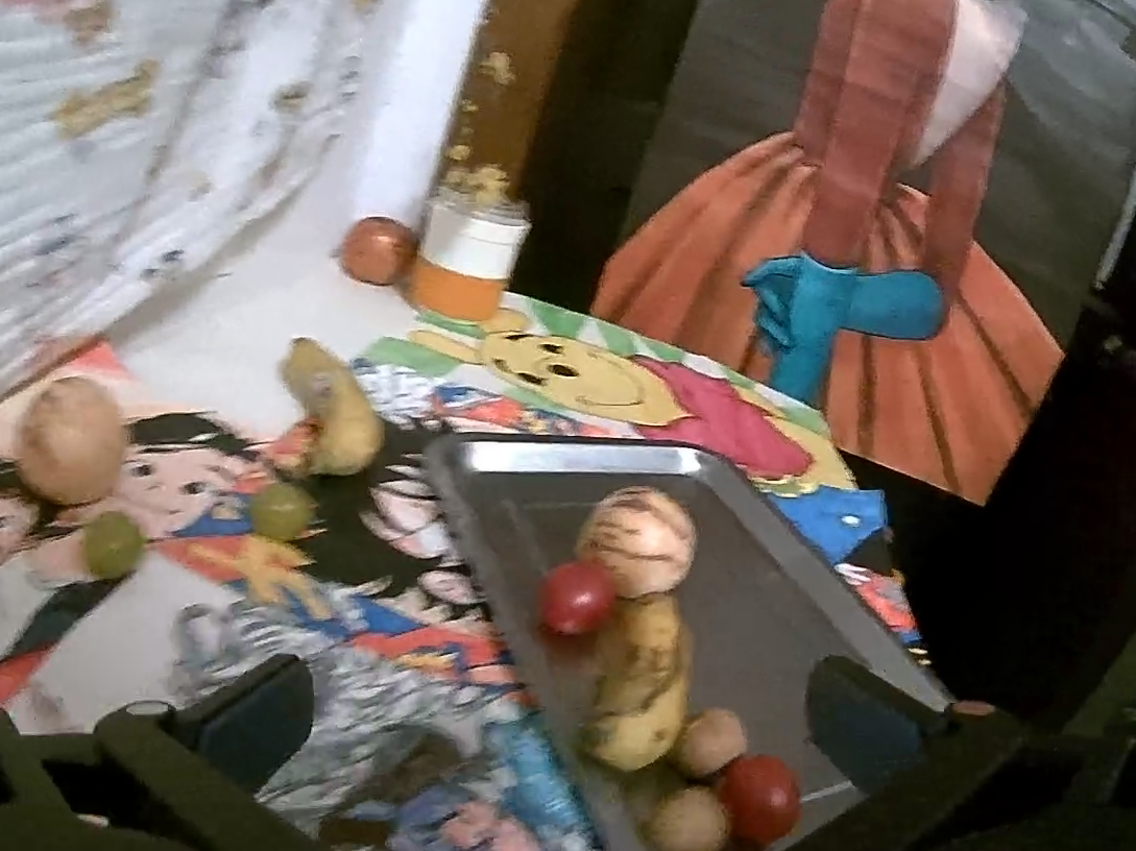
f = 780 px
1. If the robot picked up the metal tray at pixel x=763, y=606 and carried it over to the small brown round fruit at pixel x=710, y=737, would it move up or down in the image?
Down.
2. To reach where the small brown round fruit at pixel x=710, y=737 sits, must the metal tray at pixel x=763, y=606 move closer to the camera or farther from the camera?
Closer.
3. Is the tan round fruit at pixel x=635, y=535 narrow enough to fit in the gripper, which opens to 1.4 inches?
No.
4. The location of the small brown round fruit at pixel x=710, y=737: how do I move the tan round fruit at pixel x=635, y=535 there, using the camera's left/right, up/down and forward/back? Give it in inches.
Right 0.8 inches, down 2.6 inches, back 3.0 inches.
